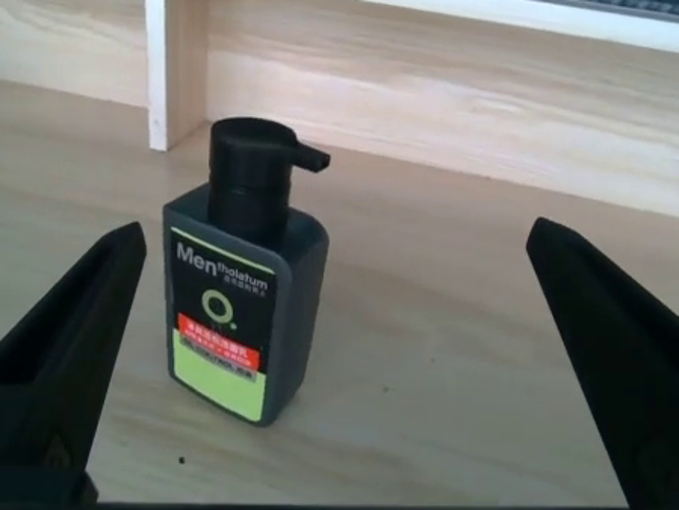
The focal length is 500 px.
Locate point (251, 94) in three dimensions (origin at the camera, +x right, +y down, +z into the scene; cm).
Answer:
(-9.0, -16.4, 50.5)

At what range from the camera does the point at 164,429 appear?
0.219 m

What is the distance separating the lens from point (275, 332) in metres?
0.192

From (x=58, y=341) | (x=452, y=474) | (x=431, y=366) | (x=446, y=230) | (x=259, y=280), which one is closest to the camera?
(x=58, y=341)

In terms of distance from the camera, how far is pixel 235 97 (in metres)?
0.510

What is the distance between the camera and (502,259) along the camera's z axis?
39.0 centimetres

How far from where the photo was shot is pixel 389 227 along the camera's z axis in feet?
1.309

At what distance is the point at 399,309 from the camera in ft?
1.049

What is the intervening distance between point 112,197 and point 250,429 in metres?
0.239

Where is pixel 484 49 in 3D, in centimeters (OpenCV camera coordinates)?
(12.4, -17.6, 43.6)

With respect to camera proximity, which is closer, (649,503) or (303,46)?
(649,503)

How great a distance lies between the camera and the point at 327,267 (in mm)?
342

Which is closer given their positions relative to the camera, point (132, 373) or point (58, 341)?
point (58, 341)

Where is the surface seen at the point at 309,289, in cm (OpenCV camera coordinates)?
(-1.2, 1.4, 20.1)

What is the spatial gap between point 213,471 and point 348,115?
14.66 inches

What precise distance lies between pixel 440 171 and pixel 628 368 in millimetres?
423

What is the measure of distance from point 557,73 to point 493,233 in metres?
0.150

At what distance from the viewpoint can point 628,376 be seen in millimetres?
88

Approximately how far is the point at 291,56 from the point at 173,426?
0.370m

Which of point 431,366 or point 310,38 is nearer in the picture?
point 431,366

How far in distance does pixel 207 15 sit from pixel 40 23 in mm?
216

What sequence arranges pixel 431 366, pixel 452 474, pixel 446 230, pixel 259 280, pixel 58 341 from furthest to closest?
pixel 446 230 > pixel 431 366 > pixel 452 474 > pixel 259 280 > pixel 58 341

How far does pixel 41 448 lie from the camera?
0.224 ft
